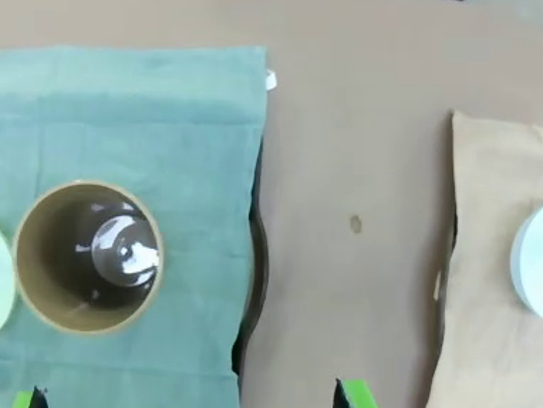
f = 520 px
Prompt: Estimate the real-world distance between point (505, 240) and point (499, 71).
Response: About 17.3 centimetres.

Prompt: Please tell me the depth of point (117, 159) as seen from the camera.
Response: About 42.8 centimetres.

Prompt: For this image, is point (499, 71) less than 30 centimetres away from the camera? (yes/no)
Response: No.

Prompt: Depth estimate for point (23, 252), please.
Response: About 27.4 centimetres.

